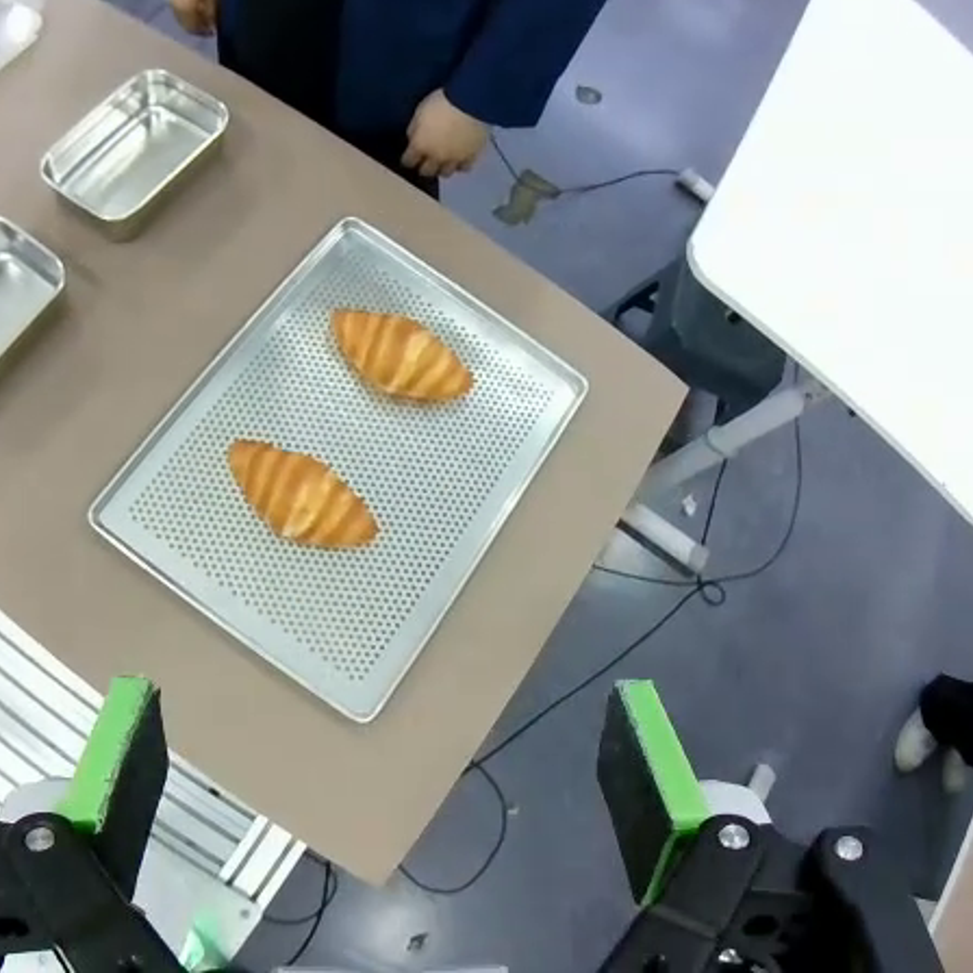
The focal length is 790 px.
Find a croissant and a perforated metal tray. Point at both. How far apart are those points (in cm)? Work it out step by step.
Croissant: at (394, 352), depth ≈ 71.3 cm
Perforated metal tray: at (339, 620), depth ≈ 68.2 cm
Offset across the image ≈ 24.3 cm
Depth offset = 71.3 - 68.2 = 3.1 cm
Straight-line distance = √(offset across the image² + depth offset²) = √(24.3² + 3.1²) = 24.5 cm
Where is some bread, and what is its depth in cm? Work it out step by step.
Pixel: (292, 489)
Edge pixels: (243, 441), (349, 547)
Apparent span = √((349 - 243)² + (547 - 441)²) = 150 px
True span ≈ 13.1 cm
Distance from the camera = focal length × true span / apparent span = 790 × 13.1 / 150 = 69.0 cm
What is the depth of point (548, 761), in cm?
156.9
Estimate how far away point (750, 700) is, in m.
1.666
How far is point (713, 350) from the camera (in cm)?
139.6
